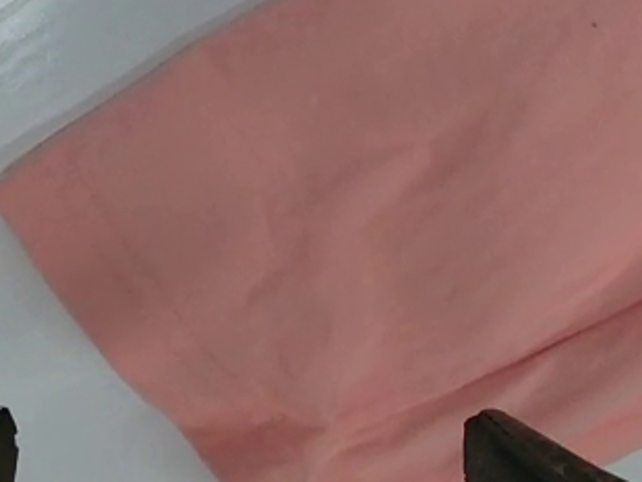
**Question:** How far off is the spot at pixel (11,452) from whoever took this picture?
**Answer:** 143 mm

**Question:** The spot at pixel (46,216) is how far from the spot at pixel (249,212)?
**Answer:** 51 mm

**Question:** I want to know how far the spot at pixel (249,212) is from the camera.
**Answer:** 209 mm

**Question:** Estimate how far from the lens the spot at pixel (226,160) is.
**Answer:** 205 mm

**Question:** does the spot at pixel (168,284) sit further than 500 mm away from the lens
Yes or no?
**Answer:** no

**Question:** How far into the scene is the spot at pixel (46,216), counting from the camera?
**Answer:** 200 mm

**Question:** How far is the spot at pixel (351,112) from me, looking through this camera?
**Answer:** 206 mm

